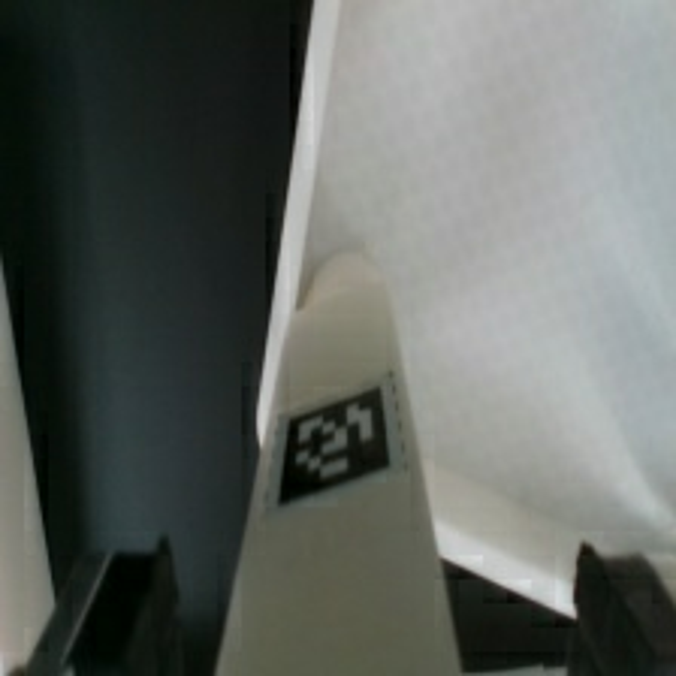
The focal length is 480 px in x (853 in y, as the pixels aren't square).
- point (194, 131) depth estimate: 0.163 meters
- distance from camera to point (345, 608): 0.067 meters
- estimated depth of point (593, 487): 0.186 meters
